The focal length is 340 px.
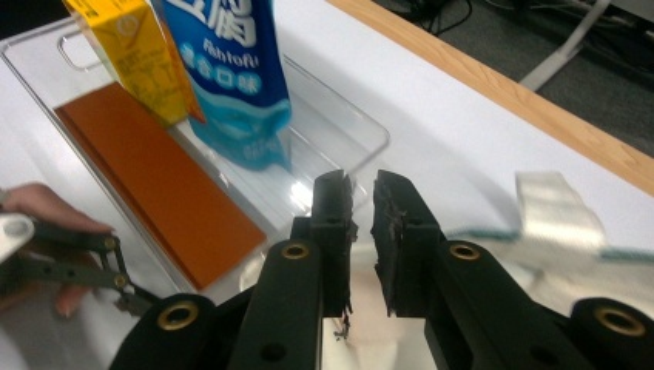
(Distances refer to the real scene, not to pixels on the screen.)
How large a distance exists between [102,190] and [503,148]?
0.363 meters

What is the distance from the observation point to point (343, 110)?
34.0 cm

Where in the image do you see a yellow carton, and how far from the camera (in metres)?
(144,57), 0.250 metres

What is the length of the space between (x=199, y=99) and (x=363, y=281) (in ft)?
0.552

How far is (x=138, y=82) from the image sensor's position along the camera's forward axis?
25.8 cm

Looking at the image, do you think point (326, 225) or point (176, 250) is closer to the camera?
point (326, 225)

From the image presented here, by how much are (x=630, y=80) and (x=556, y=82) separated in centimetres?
32.9

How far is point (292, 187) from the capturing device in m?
0.287

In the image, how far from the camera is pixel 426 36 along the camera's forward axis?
0.452 metres

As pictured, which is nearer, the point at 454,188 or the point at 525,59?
the point at 454,188

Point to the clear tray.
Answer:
[347, 127]

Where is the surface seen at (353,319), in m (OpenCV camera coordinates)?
(0.015, 0.074, 0.183)

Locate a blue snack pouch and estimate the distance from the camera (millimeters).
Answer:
[225, 70], 198 millimeters

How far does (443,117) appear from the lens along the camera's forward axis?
1.122ft

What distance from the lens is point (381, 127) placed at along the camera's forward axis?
0.330 meters

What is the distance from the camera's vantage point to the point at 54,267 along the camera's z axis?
0.171 meters

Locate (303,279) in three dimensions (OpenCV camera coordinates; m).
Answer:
(-0.004, 0.018, 0.063)

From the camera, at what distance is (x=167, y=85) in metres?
0.278

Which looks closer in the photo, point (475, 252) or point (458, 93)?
point (475, 252)

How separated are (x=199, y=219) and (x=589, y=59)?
1.842 m

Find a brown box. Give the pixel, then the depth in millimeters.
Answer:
(165, 191), 209 millimeters
